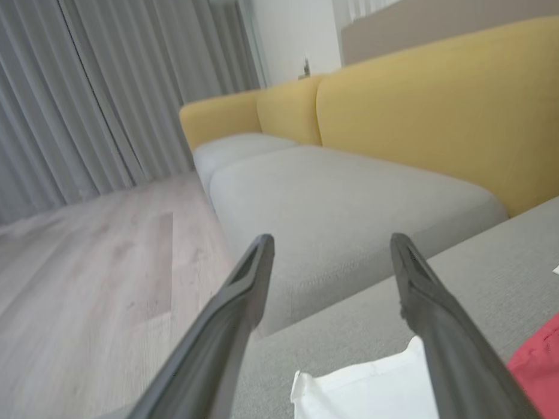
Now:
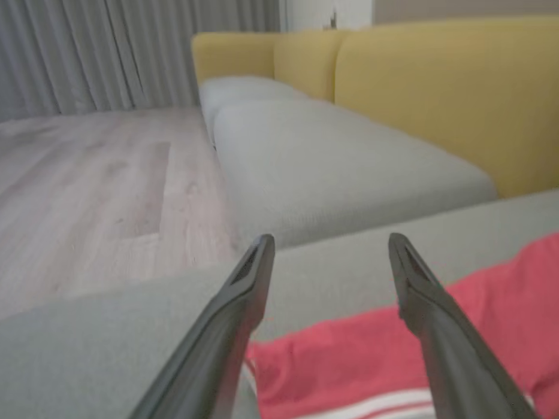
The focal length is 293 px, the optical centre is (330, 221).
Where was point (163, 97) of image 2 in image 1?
[161, 169]
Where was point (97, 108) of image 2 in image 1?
[100, 192]
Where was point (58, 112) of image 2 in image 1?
[64, 203]
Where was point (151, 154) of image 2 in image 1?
[155, 228]
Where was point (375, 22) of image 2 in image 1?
[346, 63]
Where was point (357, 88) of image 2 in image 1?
[341, 127]
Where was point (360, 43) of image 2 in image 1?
[335, 86]
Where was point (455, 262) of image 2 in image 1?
[479, 315]
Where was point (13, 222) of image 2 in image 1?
[28, 326]
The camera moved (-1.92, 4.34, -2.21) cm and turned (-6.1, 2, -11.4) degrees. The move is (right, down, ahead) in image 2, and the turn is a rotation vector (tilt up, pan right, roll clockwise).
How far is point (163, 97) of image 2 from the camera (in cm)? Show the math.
Same point in image 1: (161, 169)
Lens distortion: small
Without the rotation = (161, 169) rotated by (6.1, -2, 11.4) degrees = (159, 99)
Shift in x = 159 - 163 = -4 px, too small to triangulate
Estimated depth ≈ 293.8 cm
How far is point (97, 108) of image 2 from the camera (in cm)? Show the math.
Same point in image 1: (100, 192)
Lens distortion: too large to triangulate
Estimated depth ≈ 274.2 cm
